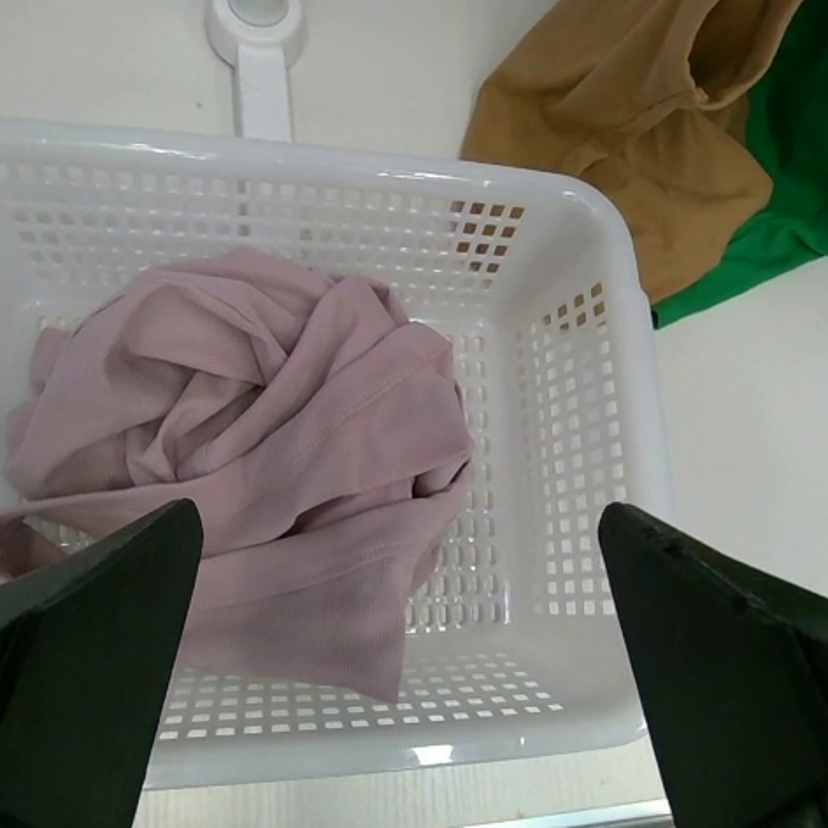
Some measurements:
Relative to the gripper, the crumpled mauve cloth seen at (272, 421) is on the left.
The TCP must translate sideways to align with the white perforated plastic basket seen at (606, 349), by 9.6 cm to the right.
Along where the gripper points, the separation between its tips and the crumpled mauve cloth seen at (272, 421) is 12.7 cm.
